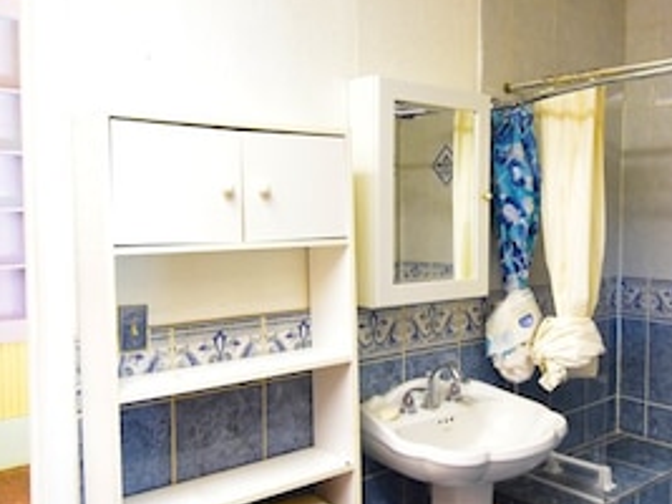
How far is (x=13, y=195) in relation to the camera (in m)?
4.15

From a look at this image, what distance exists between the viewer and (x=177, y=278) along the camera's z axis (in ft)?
6.08

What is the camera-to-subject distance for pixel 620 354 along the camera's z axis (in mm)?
2879

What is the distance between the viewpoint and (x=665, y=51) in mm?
2818

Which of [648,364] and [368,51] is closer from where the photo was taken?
[368,51]

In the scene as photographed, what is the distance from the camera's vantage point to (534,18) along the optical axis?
2.60 m

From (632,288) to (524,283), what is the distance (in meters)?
0.76

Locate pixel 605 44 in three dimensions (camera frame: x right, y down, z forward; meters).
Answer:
(1.03, -0.78, 2.85)

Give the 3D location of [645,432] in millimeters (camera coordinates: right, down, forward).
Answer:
(1208, 701, 2770)

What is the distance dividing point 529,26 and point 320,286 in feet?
4.08

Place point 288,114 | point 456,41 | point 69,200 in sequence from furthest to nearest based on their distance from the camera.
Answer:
point 456,41 → point 288,114 → point 69,200

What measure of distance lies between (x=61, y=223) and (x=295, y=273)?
616mm

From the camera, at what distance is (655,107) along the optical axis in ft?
9.24

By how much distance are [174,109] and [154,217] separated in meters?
0.31

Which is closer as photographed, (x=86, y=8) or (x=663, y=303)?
(x=86, y=8)

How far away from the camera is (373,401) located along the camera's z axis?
2.13 metres

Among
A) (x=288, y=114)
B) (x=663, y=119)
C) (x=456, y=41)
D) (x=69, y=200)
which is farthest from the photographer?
(x=663, y=119)

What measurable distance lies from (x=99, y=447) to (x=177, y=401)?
293 mm

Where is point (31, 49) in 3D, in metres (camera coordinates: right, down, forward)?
(-0.63, -0.42, 1.70)

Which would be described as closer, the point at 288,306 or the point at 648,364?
the point at 288,306

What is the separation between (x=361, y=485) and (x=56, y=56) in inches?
50.3

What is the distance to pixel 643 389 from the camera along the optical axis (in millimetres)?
2795

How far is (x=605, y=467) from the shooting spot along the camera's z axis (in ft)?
7.85
